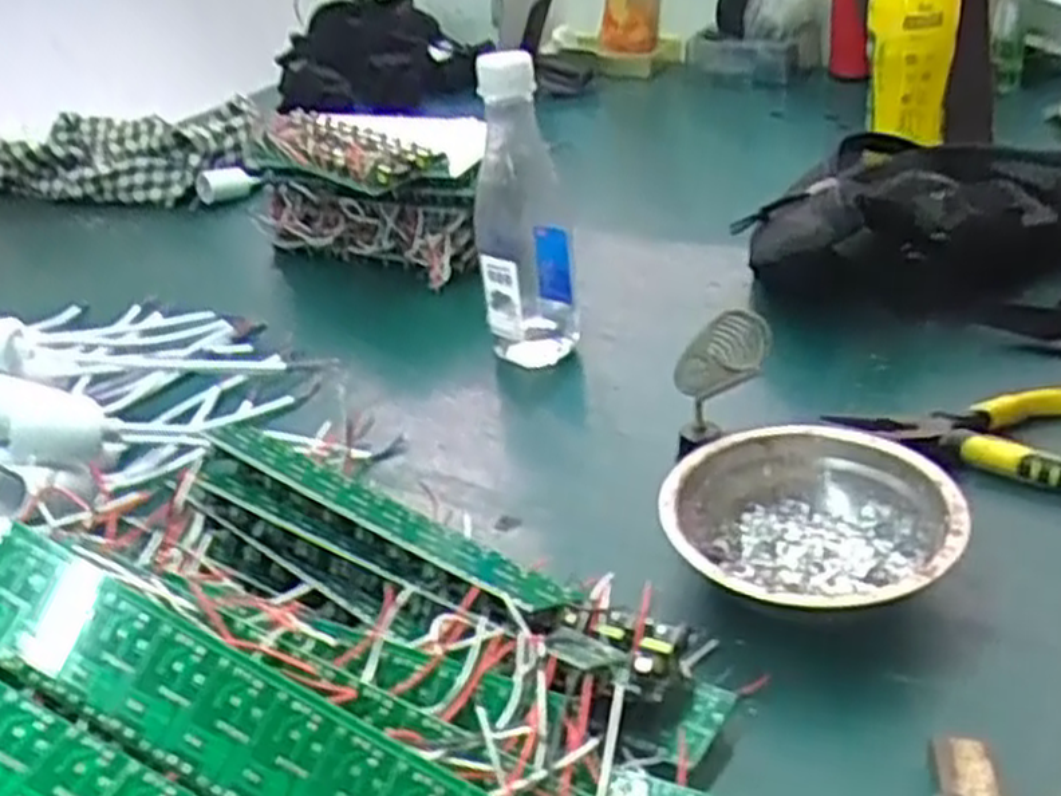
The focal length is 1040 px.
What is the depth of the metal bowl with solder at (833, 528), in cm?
47.6
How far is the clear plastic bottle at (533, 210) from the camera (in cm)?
67.0
